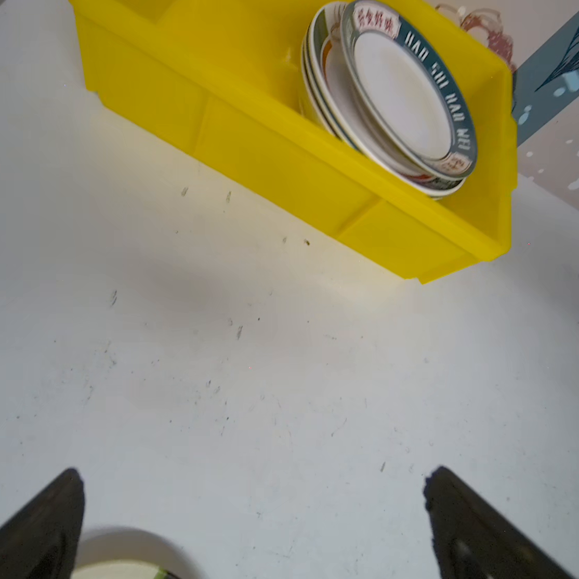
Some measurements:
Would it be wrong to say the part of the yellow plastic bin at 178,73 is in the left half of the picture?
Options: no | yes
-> no
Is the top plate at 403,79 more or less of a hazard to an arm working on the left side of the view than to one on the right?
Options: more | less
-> less
